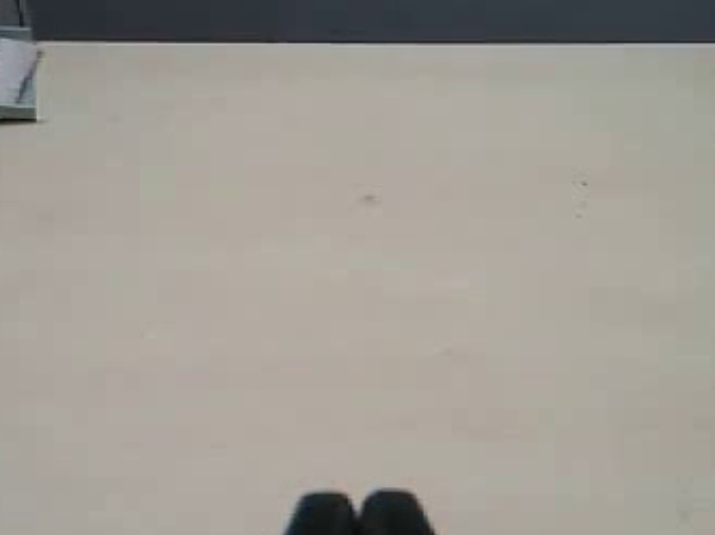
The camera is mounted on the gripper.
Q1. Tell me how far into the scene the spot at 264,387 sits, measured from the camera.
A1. Approx. 392 millimeters.

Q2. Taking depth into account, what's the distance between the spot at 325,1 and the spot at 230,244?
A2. Approx. 437 millimeters.

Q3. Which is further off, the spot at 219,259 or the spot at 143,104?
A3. The spot at 143,104.

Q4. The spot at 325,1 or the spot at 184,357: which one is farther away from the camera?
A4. The spot at 325,1.

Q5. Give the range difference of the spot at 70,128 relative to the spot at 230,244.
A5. Approx. 99 millimeters.

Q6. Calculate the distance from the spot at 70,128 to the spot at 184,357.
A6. Approx. 217 millimeters.

